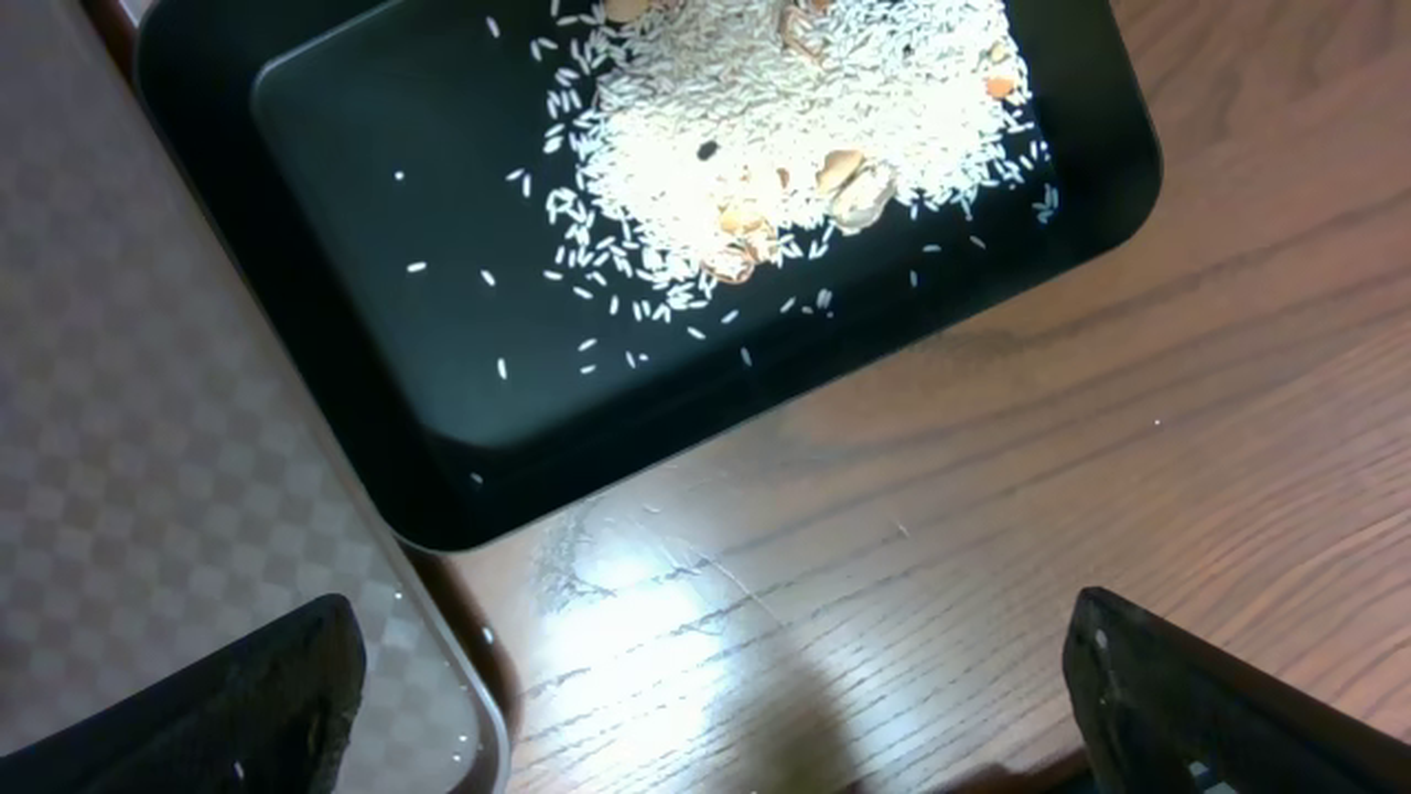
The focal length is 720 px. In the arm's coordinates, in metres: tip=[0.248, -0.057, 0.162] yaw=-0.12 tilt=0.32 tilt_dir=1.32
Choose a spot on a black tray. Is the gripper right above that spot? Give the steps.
Black tray: pixel (389, 91)
Spot straight below the gripper: (682, 447)
Offset right in the image ≈ -0.102 m
Offset up in the image ≈ 0.121 m
Image right, in the arm's axes = (cos(yaw), sin(yaw)) = (cos(-0.12), sin(-0.12)) = (0.993, -0.120)
Image up, in the arm's axes = (-sin(yaw), cos(yaw)) = (0.120, 0.993)
Move = offset right * image right + offset up * image up = -0.102 * (0.993, -0.120) + 0.121 * (0.120, 0.993) = (-0.087, 0.132) m
Goal = tip + move = (0.248, -0.057) + (-0.087, 0.132) = (0.161, 0.075) m
Distance to move = sqrt((-0.087)^2 + 0.132^2) = 0.158 m
Lined up (within 0.02 m)? 0.158 >= 0.02, so no
